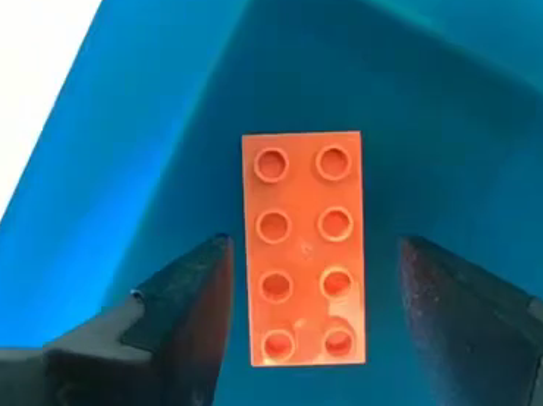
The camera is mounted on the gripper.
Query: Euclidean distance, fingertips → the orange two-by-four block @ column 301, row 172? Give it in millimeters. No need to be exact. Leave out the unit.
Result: 22
